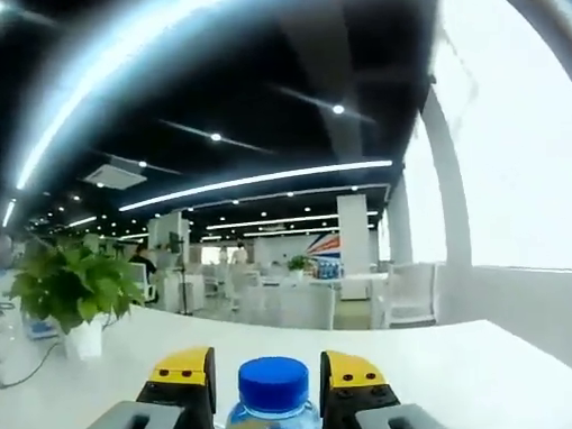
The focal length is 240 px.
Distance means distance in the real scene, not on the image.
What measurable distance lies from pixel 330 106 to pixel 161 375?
124.13 inches

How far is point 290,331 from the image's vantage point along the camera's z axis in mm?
837

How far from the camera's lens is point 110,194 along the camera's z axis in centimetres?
397.5

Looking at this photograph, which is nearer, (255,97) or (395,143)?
(255,97)

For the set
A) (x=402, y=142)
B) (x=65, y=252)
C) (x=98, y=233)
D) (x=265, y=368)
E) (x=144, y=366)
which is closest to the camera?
(x=265, y=368)

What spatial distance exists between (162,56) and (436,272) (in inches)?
125.87

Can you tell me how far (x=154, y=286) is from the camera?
11.217ft

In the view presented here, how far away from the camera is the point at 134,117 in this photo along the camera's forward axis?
7.888 feet

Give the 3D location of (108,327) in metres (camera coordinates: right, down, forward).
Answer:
(-0.711, 0.442, 0.681)

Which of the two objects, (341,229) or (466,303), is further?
(341,229)

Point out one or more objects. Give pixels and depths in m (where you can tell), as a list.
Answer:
- potted plant (73,285): 0.342 m
- long white table (483,375)

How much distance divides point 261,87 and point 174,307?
359.8 centimetres

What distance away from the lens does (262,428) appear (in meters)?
0.085

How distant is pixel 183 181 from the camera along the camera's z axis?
404.6 cm

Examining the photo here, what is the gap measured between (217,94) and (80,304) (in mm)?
2653

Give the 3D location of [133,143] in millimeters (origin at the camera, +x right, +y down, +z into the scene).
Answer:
(-2172, -1094, 2835)

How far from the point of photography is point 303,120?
3.027 metres

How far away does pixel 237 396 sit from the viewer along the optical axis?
359mm
